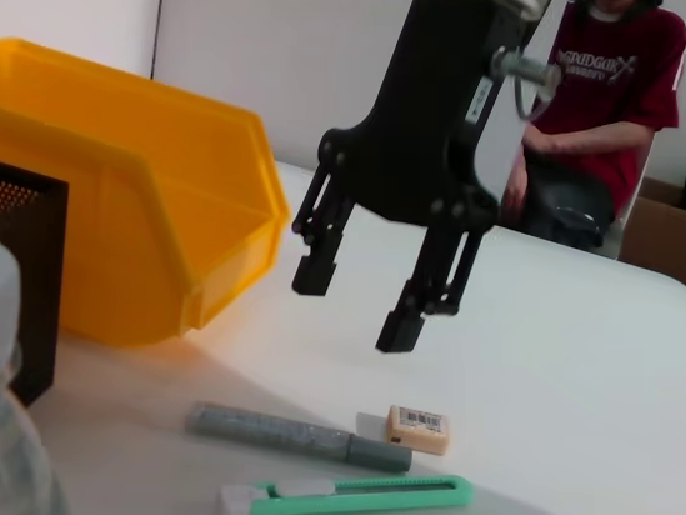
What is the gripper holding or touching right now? The gripper isn't holding or touching anything.
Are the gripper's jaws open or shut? They are open.
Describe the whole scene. A black two-fingered robot gripper hangs over a white table with a grey marker-like stick, a small tan block with a barcode and a green utility knife on it. A large yellow-orange plastic bin stands to the left, beside part of a black object. In the background, a person in a dark red T-shirt is sitting down.
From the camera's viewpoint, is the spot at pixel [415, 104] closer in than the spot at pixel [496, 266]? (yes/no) Yes.
